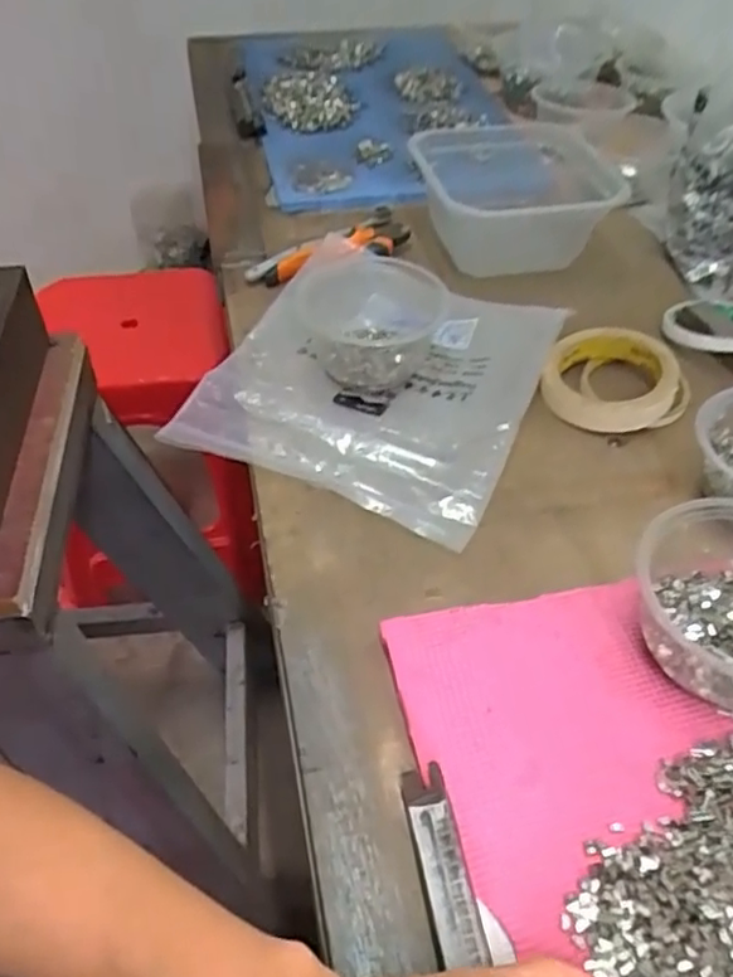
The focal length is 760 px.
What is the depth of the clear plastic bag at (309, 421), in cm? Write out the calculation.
Edges: (204, 375), (497, 485)
Physical span ≈ 24.1 cm
Span in the image = √((497 − 204)² + (485 − 375)²) = 313 px
Depth = focal length × physical span ÷ span in the image = 760 × 24.1 ÷ 313 = 58.5 cm
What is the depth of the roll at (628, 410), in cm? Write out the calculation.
Edges: (540, 387), (689, 387)
Physical span ≈ 11.6 cm
Span in the image = 689 − 540 = 149 px
Depth = focal length × physical span ÷ span in the image = 760 × 11.6 ÷ 149 = 59.2 cm
